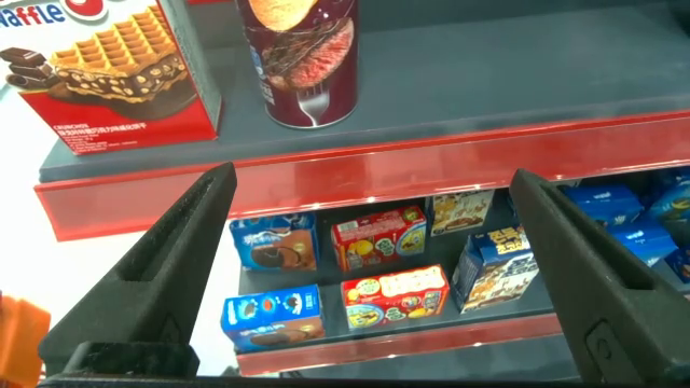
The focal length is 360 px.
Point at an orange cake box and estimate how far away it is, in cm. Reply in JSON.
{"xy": [389, 298], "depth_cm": 44.3}
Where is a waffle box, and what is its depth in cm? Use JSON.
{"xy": [104, 66], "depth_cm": 16.7}
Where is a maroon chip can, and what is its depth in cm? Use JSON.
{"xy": [300, 31], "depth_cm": 17.0}
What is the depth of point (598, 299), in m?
0.08
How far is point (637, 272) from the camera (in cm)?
8.2
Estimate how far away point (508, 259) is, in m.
0.41
